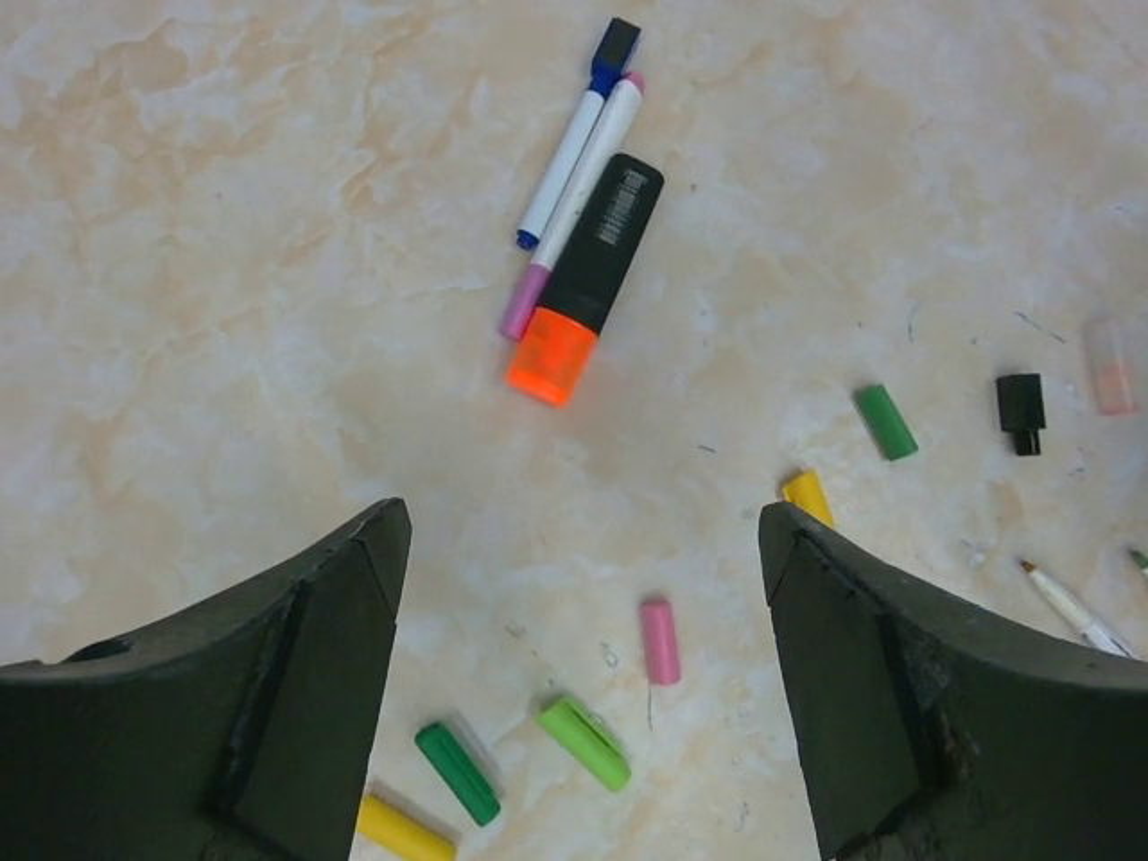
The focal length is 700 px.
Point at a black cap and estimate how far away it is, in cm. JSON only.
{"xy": [1017, 390], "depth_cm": 28.2}
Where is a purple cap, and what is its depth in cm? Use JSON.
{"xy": [528, 287], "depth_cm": 28.0}
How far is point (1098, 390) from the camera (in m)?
0.294
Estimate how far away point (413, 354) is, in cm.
28.6
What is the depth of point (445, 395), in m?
0.285
